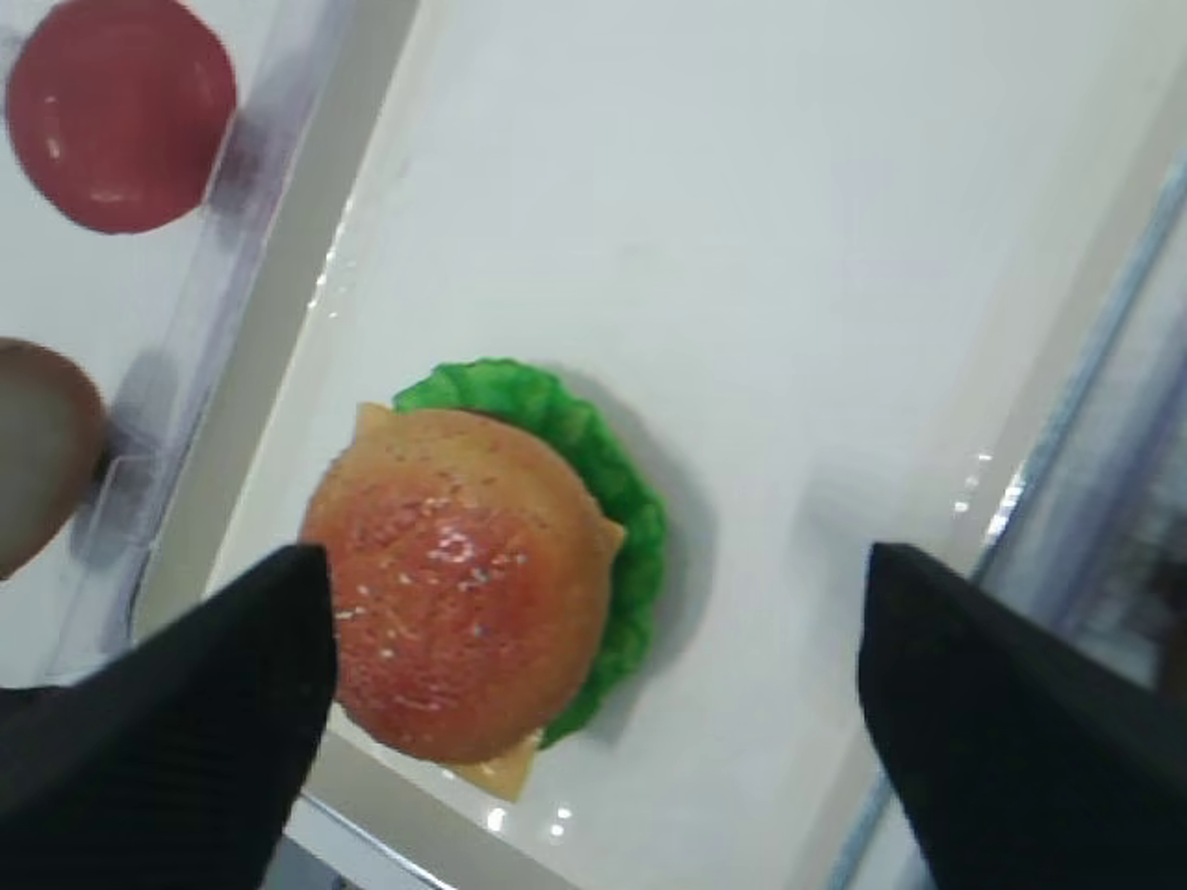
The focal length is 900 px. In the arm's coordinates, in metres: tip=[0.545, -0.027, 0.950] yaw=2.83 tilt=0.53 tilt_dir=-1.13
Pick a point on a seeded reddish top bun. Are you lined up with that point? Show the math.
Seeded reddish top bun: pixel (472, 547)
Spot straight below the gripper: (795, 501)
Error right in the picture ≈ -0.066 m
Error up in the picture ≈ -0.008 m
Picture right, in the arm's axes = (cos(yaw), sin(yaw)) = (cos(2.83), sin(2.83)) = (-0.952, 0.307)
Picture up, in the arm's axes = (-sin(yaw), cos(yaw)) = (-0.307, -0.952)
Move = error right × picture right + error up × picture up = -0.066 × (-0.952, 0.307) + (-0.008) × (-0.307, -0.952) = (0.065, -0.013) m
Target = tip + move = (0.545, -0.027) + (0.065, -0.013) = (0.610, -0.040) m
Distance to move = √(0.065² + (-0.013)²) = 0.066 m
Lined up (within 0.02 m)? 0.066 ≥ 0.02, so no
